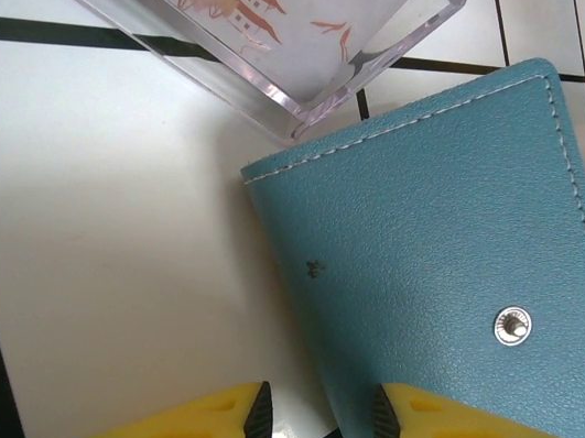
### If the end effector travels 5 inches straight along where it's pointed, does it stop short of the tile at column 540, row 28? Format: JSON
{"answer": true}

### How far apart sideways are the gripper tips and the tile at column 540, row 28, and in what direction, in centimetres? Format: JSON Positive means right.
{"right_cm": 11.0}

